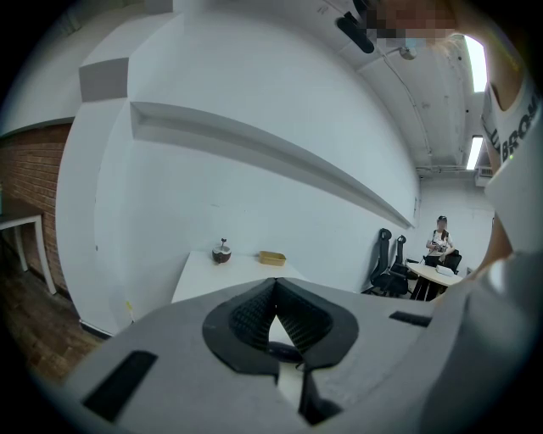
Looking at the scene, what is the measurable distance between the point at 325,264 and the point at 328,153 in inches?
39.36

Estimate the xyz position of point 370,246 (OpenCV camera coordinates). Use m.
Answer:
(1.379, 0.445, 1.544)

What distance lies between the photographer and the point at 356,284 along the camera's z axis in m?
1.562

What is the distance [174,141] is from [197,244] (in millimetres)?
626

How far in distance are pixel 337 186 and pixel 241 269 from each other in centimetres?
105.3

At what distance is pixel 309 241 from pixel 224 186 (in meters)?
0.769

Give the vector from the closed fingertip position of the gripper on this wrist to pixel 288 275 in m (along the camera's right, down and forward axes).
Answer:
(0.080, 0.286, 0.561)

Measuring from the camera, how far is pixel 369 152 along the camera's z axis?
1.107 m

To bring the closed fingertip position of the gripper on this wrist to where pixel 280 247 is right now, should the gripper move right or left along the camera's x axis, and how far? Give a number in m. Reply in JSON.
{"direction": "right", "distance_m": 0.046}

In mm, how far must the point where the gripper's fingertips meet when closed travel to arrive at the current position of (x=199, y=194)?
726

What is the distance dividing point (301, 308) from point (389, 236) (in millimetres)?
2465

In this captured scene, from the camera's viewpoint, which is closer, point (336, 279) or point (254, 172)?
point (254, 172)

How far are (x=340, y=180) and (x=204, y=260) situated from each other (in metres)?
1.249

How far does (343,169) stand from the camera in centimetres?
92.5

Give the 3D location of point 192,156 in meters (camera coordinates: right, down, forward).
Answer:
(-0.462, -0.336, 0.625)

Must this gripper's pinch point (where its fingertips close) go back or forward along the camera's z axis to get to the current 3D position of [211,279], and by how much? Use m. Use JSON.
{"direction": "forward", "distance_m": 0.366}

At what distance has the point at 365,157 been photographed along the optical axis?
3.512 feet

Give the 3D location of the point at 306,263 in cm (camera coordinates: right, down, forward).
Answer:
(29.2, 42.0, 105.8)

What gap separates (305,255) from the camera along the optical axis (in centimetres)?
103.7

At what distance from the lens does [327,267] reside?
1.188 m

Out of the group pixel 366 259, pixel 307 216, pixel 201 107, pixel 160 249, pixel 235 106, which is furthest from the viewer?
pixel 366 259

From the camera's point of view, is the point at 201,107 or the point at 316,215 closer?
the point at 201,107

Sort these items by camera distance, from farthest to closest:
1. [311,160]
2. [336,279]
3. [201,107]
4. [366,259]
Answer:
[366,259], [336,279], [311,160], [201,107]

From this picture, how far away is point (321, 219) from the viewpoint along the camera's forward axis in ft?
3.495

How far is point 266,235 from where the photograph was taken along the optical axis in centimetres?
87.1

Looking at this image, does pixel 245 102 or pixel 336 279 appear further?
pixel 336 279

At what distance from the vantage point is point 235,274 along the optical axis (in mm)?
570
